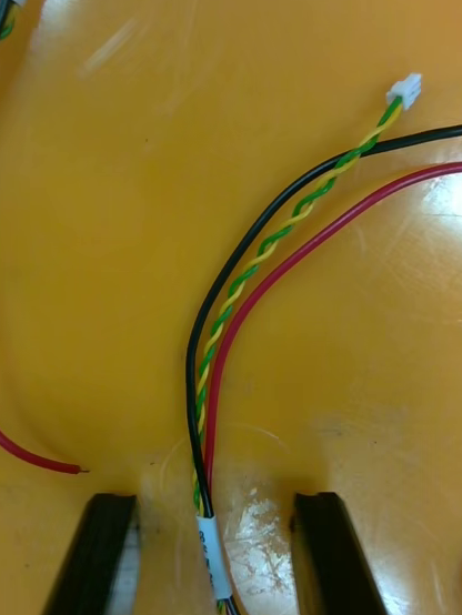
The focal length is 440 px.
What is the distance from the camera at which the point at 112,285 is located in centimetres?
8.8

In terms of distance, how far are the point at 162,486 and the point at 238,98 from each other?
0.277 feet

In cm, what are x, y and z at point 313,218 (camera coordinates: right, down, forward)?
(1.7, -1.8, 8.8)

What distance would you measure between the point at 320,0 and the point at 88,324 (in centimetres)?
7.6

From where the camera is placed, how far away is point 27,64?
2.98 inches

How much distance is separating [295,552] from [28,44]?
0.12 meters

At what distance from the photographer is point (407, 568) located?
0.370 feet

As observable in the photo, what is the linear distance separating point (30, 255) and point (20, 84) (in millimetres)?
31

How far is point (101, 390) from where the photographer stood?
9.3 cm

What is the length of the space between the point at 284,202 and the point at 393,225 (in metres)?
0.02

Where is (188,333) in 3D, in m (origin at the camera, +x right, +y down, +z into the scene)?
(-0.009, 0.005, 0.092)

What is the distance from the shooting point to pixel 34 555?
0.10 metres

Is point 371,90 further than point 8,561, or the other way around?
point 8,561

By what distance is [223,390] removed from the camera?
0.10m

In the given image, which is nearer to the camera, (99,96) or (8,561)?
(99,96)

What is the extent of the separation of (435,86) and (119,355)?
0.08 metres

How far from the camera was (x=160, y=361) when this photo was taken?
9.3 centimetres

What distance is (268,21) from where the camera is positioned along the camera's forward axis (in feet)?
0.26

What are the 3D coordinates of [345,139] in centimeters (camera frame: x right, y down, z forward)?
(2.2, -3.3, 8.4)

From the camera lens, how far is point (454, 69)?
83 mm
